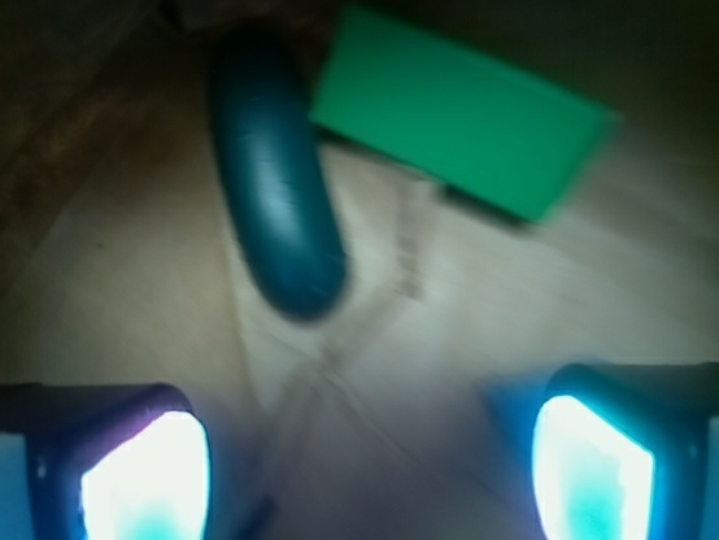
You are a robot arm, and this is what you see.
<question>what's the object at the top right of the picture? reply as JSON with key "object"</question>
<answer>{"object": "green rectangular block"}</answer>
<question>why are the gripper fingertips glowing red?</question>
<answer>They aren't glowing red, the glow is white to cyan-blue.</answer>
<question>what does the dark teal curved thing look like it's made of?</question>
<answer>It looks like smooth, slightly shiny plastic.</answer>
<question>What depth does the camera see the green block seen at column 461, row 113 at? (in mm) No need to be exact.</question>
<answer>Maybe 93 mm.</answer>
